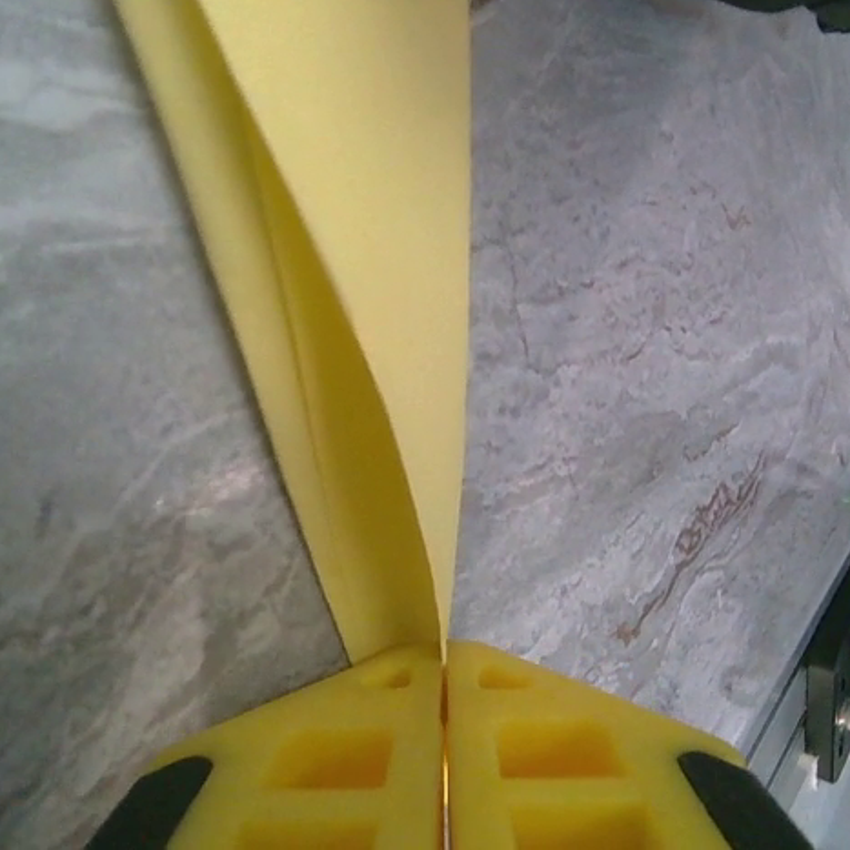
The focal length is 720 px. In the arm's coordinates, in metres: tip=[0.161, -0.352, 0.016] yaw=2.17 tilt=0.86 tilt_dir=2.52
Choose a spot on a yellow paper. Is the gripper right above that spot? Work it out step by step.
Yellow paper: at (312, 99)
Spot straight below the gripper: (414, 671)
Gap right in the image: about -0.017 m
Gap up in the image: about 0.069 m
Image right, in the arm's axes = (cos(yaw), sin(yaw)) = (cos(2.17), sin(2.17)) = (-0.564, 0.826)
Image up, in the arm's axes = (-sin(yaw), cos(yaw)) = (-0.826, -0.564)
Move = gap right * image right + gap up * image up = -0.017 * (-0.564, 0.826) + 0.069 * (-0.826, -0.564) = (-0.047, -0.053) m
New position = tip + move = (0.161, -0.352) + (-0.047, -0.053) = (0.114, -0.405) m
Distance to move = sqrt((-0.047)^2 + (-0.053)^2) = 0.071 m
Lined up (within 0.02 m)? 0.071 >= 0.02, so no
